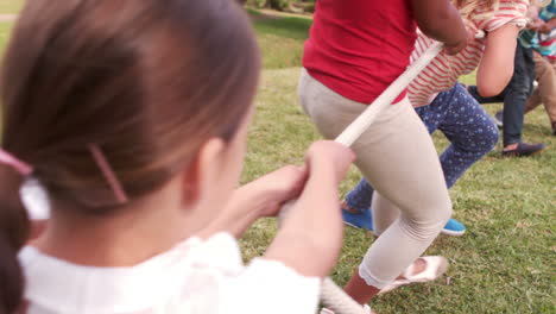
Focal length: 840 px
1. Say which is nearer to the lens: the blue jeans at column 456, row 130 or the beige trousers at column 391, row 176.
The beige trousers
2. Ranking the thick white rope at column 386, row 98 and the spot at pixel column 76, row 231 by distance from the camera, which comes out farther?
The thick white rope at column 386, row 98
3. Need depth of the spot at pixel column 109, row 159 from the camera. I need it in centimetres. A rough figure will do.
Around 104 cm
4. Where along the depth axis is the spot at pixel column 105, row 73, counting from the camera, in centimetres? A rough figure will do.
Around 102 cm
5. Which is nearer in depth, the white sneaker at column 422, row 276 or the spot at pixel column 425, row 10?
The spot at pixel column 425, row 10
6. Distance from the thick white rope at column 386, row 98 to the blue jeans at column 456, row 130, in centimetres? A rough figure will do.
Around 55 cm
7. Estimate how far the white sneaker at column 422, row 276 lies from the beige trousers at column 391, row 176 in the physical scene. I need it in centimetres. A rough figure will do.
Around 43 cm
